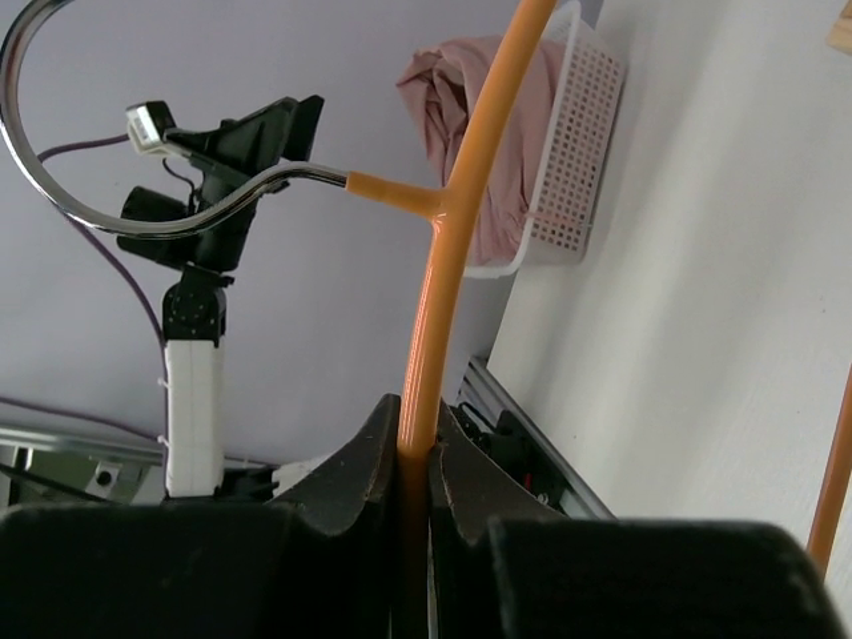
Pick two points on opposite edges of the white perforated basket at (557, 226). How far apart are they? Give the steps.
Real size ≈ 29.3 cm
Opposite edges: (524, 263), (599, 37)
Size in the image = sqrt((599 - 524)^2 + (263 - 37)^2) = 238 px
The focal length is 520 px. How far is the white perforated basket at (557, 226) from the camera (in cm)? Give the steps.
Depth = focal length * real size / size in the image = 520 * 29.3 / 238 = 64.0 cm
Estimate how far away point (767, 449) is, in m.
0.379
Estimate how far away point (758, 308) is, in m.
0.411
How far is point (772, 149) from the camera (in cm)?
42.9
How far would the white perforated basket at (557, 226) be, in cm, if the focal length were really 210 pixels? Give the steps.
Depth = focal length * real size / size in the image = 210 * 29.3 / 238 = 25.9 cm
